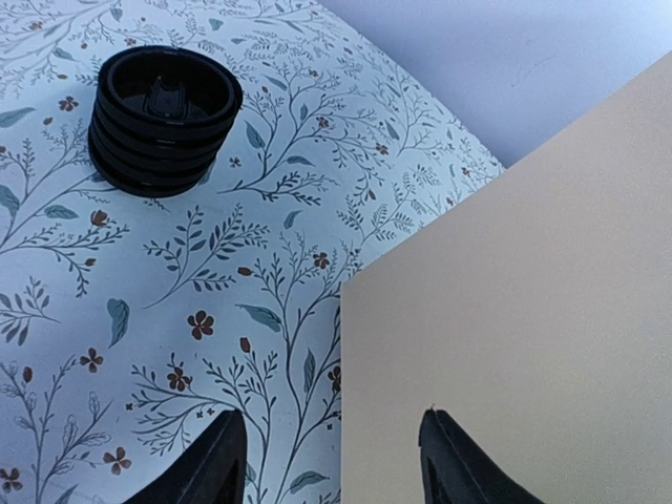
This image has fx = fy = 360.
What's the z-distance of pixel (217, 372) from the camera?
Maybe 7.5 in.
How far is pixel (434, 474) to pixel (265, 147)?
Estimated: 10.7 in.
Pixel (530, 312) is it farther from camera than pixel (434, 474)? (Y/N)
Y
